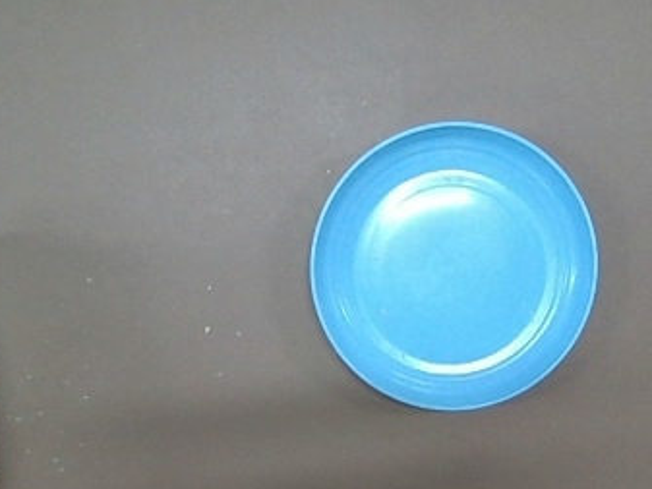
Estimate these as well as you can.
Please work out how wide the blue plate is.

The real-world width of the blue plate is close to 0.199 meters.

Report the depth value at the blue plate.

The blue plate appears at a camera distance of 0.534 meters.

